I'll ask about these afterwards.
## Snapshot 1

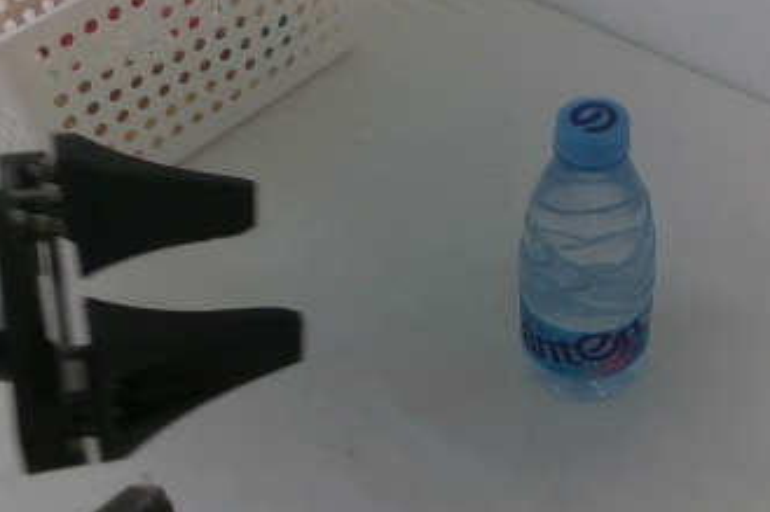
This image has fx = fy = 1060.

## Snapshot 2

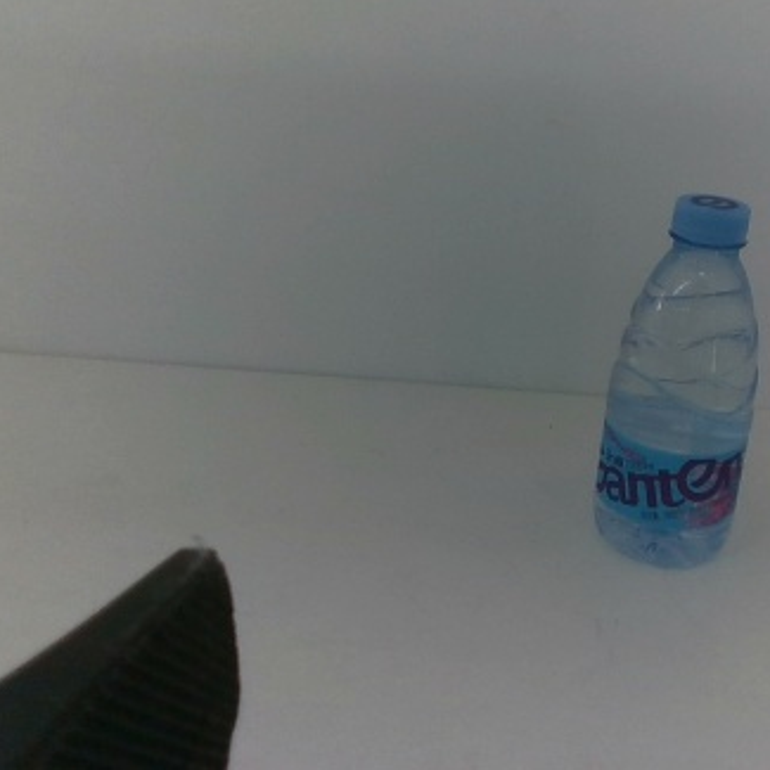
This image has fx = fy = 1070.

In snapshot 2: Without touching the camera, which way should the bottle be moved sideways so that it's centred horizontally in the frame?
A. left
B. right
A.
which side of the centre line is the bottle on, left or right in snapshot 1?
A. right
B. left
A.
